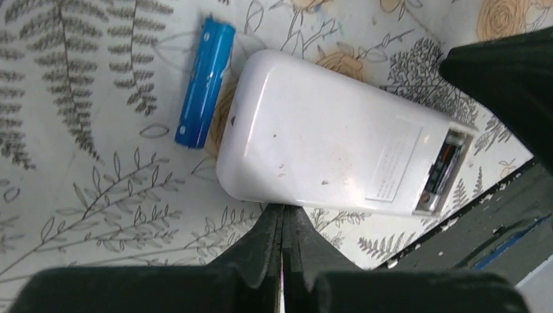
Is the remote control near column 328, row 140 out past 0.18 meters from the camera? nope
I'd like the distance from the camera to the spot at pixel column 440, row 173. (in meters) 0.171 meters
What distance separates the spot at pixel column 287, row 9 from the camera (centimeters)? 12.4 centimeters
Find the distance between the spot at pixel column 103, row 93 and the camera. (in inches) 4.3 inches
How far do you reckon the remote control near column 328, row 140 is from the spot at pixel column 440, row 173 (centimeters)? 8.1 centimeters
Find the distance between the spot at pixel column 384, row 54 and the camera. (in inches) 5.8 inches
